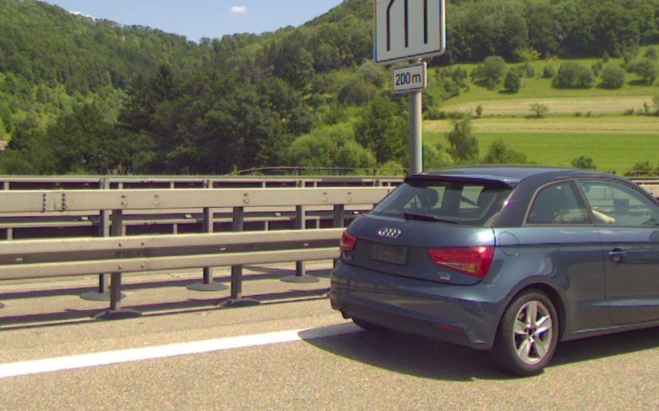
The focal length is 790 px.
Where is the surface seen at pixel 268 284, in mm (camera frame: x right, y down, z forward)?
(-704, 858, 9044)

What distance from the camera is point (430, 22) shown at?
987 cm

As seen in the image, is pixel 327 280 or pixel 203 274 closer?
pixel 327 280

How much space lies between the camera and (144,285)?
8684 mm

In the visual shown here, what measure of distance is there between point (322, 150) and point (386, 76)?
66658mm

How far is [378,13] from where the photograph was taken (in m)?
10.4

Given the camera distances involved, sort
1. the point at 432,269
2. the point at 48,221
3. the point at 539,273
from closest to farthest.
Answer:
the point at 432,269 < the point at 539,273 < the point at 48,221

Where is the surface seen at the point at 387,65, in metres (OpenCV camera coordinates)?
(0.73, -1.77, 10.46)

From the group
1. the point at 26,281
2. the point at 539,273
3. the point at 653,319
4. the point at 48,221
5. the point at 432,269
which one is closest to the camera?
the point at 432,269

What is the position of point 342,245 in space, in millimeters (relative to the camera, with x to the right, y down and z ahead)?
(79, 263, 5634)

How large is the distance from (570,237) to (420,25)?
467 cm

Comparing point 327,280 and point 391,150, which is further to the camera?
point 391,150

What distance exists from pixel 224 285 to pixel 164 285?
993mm

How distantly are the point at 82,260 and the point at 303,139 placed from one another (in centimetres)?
7252

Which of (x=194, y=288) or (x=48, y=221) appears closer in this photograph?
(x=48, y=221)

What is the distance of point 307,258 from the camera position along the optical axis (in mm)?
5698

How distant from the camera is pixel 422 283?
5.21m

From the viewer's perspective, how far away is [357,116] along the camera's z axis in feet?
260

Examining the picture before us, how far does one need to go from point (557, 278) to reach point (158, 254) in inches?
132

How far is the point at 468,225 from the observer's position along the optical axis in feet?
17.9

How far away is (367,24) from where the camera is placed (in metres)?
10.7

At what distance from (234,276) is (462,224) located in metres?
4.68

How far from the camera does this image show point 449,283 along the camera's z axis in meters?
5.26
